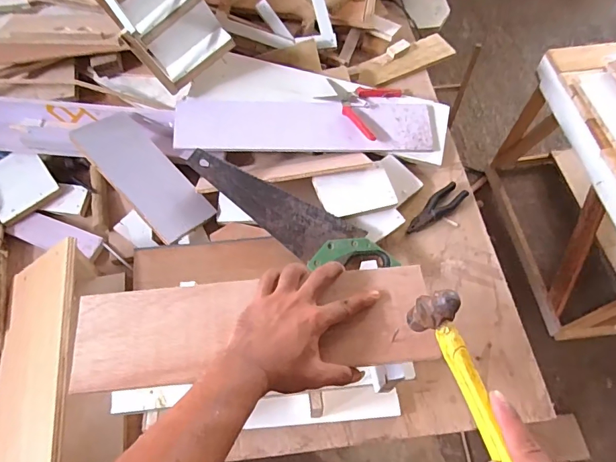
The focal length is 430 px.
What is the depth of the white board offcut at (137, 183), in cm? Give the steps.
Endpoints: (94, 121), (193, 230)
Real size ≈ 28.6 cm
Apparent size = √((193 - 94)² + (230 - 121)²) = 147 px
Distance from the camera = focal length · real size / apparent size = 430 · 28.6 / 147 = 83.7 cm
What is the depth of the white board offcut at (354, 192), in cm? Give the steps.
Endpoints: (318, 199), (392, 186)
Real size ≈ 14.4 cm
Apparent size = √((392 - 318)² + (199 - 186)²) = 75 px
Distance from the camera = focal length · real size / apparent size = 430 · 14.4 / 75 = 82.6 cm
